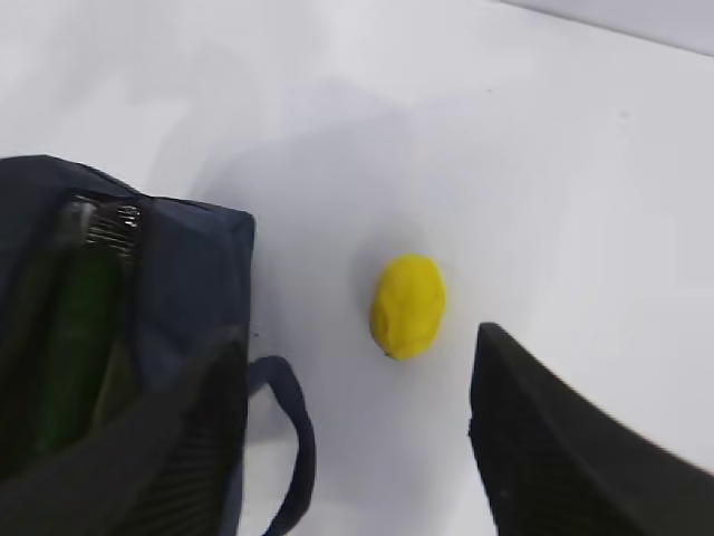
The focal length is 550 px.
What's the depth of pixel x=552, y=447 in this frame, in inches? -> 3 inches
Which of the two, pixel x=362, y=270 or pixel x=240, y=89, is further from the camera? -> Pixel x=240, y=89
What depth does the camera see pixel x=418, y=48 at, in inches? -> 18 inches
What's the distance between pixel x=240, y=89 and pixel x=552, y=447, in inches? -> 18 inches
